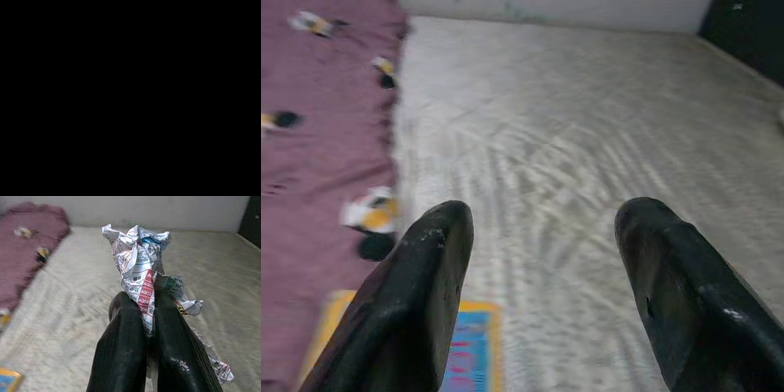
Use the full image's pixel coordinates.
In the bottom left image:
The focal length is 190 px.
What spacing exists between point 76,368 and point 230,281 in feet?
2.436

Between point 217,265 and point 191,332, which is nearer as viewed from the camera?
point 191,332

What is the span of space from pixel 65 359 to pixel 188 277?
2.026ft

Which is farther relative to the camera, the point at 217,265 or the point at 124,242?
the point at 217,265

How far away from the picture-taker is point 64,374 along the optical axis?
1.575 feet

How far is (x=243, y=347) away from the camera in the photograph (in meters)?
0.575

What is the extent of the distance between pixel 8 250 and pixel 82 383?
2.700 ft

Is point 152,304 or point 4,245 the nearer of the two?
point 152,304

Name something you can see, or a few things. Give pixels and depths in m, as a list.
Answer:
- crumpled printed paper (139, 264): 0.088 m

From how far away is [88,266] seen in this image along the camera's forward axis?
918mm

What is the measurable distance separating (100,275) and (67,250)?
1.080 ft

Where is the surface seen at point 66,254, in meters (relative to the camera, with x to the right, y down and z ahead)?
(-0.340, -0.211, 1.009)

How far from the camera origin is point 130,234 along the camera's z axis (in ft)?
0.319

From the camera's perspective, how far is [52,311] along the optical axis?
2.163 ft

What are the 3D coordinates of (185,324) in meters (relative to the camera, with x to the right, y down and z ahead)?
(0.019, 0.011, 0.067)

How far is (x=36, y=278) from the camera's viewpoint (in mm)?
816

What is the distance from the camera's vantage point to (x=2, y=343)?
54.4 cm

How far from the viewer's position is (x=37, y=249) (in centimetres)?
93.5
